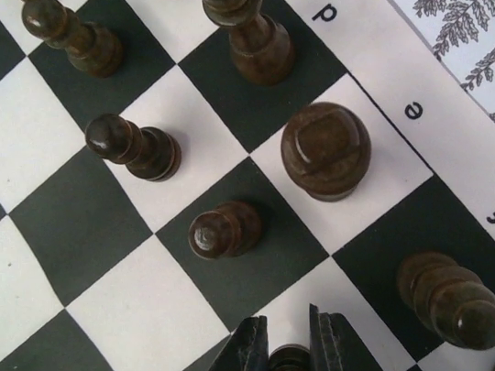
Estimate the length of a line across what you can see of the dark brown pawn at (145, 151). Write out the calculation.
Physical span ~ 2.8 cm
Endpoints: (89, 123), (177, 167)
Span in the image = sqrt((177 - 89)**2 + (167 - 123)**2) = 98 px
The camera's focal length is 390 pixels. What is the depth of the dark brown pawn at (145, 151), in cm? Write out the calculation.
Distance = focal length * physical span / span in the image = 390 * 2.8 / 98 = 11.1 cm
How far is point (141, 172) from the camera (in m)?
0.11
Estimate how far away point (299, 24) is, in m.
0.12
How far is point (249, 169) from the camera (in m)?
0.12
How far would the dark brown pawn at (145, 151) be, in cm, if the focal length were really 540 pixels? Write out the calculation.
Distance = focal length * physical span / span in the image = 540 * 2.8 / 98 = 15.4 cm
